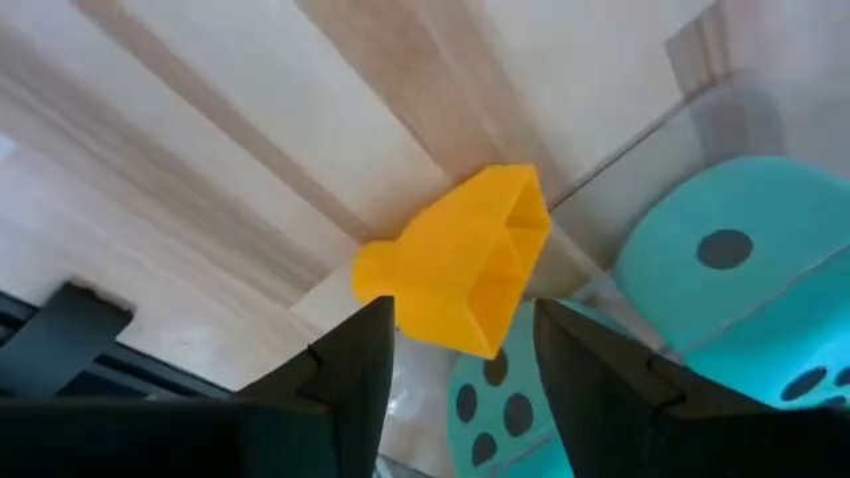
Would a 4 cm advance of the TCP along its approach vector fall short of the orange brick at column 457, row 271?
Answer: no
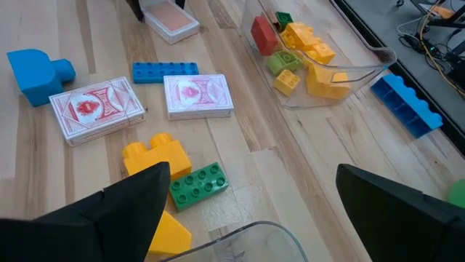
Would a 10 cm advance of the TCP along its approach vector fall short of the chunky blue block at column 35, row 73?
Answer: yes
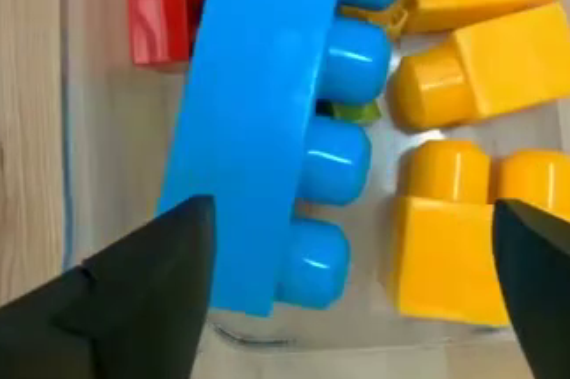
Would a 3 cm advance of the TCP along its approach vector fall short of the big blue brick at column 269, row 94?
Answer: yes
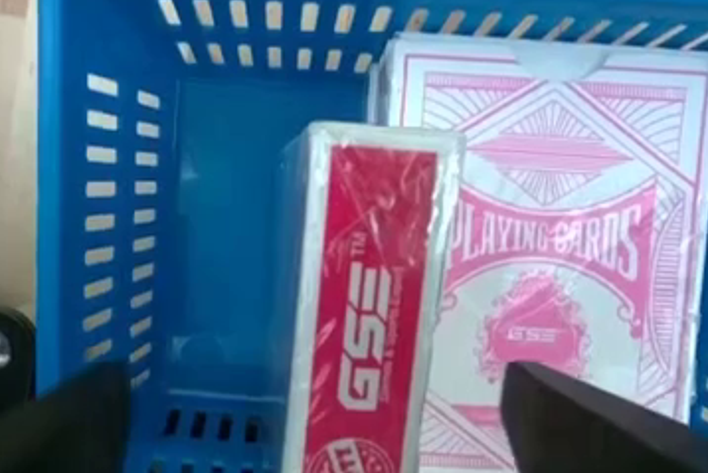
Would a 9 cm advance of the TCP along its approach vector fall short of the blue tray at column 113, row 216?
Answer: no
